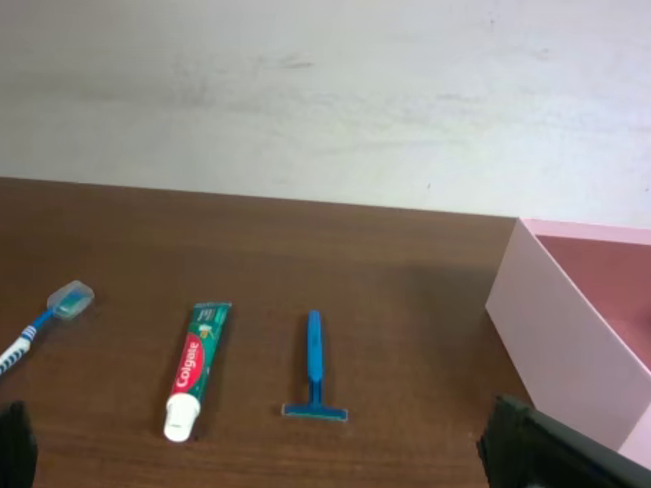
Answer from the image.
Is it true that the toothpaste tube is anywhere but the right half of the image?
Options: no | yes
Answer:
yes
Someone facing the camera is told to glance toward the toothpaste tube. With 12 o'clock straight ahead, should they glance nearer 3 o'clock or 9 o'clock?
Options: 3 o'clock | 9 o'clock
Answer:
3 o'clock
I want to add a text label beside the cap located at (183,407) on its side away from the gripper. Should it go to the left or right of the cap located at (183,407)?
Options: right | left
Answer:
left
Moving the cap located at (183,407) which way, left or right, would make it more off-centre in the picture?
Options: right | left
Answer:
left
